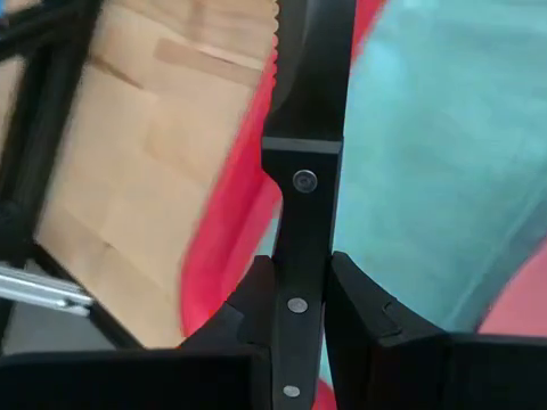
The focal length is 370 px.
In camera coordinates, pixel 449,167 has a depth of 17.6 cm.
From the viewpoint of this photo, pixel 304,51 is 8.7 cm away.
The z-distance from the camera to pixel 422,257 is 18.0 cm.
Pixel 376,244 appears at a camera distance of 19.1 cm.
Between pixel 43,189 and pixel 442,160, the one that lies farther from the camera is pixel 43,189.
